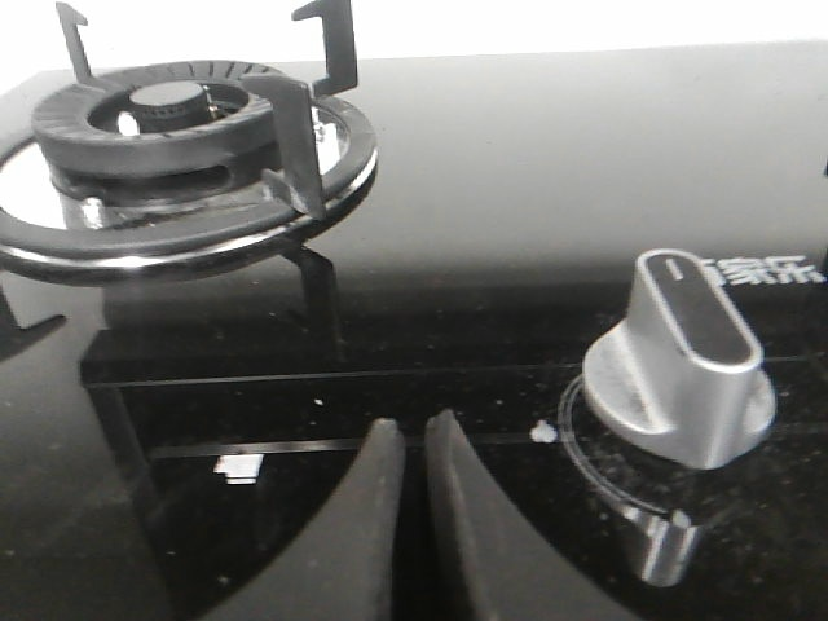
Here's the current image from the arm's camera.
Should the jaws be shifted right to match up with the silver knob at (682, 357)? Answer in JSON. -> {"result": true}
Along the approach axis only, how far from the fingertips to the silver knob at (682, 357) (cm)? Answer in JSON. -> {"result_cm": 1.8}
